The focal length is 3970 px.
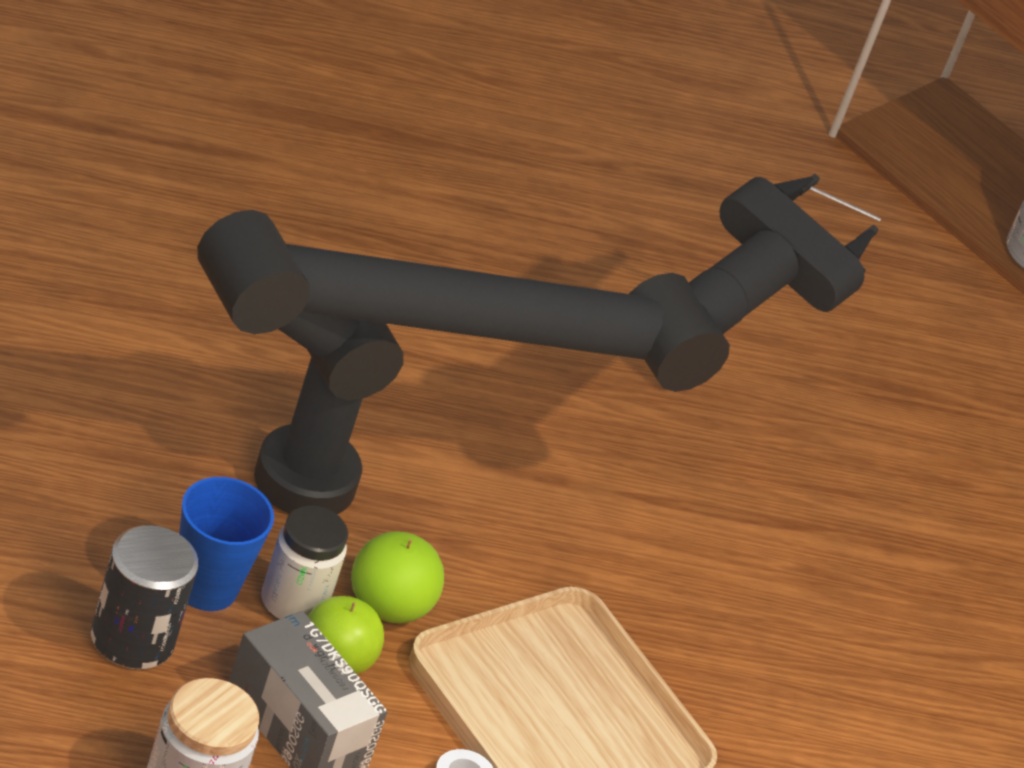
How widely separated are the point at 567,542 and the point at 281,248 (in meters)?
0.464

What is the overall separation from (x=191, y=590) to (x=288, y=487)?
0.159 m

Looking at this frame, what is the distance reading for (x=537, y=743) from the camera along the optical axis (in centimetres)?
346.6

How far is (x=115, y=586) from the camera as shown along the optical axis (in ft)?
11.018

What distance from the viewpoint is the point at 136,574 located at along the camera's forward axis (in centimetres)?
334.1

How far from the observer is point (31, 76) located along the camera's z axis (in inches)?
155.45

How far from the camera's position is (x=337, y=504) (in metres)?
3.594

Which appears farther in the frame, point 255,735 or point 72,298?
point 72,298

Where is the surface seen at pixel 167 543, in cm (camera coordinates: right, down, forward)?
(-29.3, 13.6, 337.6)

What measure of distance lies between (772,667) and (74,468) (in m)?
0.658

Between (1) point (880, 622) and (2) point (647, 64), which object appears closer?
(1) point (880, 622)

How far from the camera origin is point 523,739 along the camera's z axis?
346.5 centimetres

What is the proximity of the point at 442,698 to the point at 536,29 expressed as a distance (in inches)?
39.43

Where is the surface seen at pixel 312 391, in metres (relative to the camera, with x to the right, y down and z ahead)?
(-0.177, 0.007, 3.526)

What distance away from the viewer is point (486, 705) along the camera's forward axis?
3483 millimetres

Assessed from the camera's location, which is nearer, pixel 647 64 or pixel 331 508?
pixel 331 508

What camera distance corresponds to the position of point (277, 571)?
3466mm
